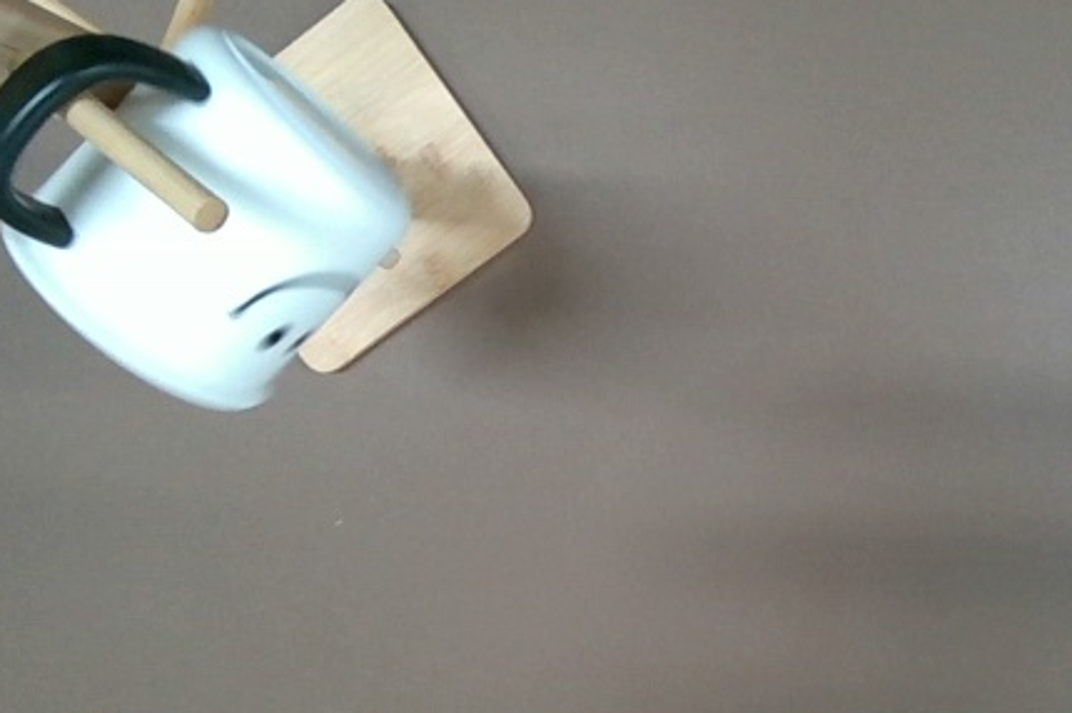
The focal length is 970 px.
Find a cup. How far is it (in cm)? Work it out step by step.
Position in the image: (205, 315)
Edge pixels: (68, 320), (283, 67)
Size in the image = √((283 - 68)² + (320 - 67)²) = 332 px
Real size ≈ 10.0 cm
Distance from the camera = focal length · real size / size in the image = 970 · 10.0 / 332 = 29.2 cm
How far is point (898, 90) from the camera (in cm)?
55.6
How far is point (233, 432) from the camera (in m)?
0.58
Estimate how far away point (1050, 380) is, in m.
0.57
